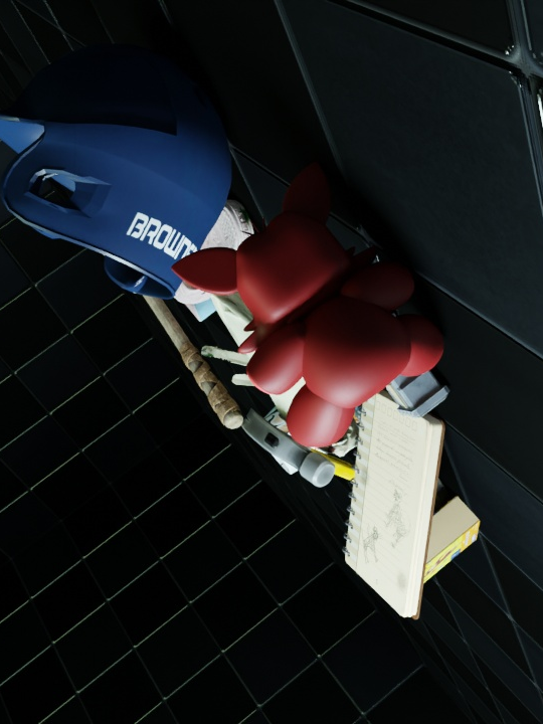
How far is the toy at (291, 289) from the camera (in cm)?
76.7
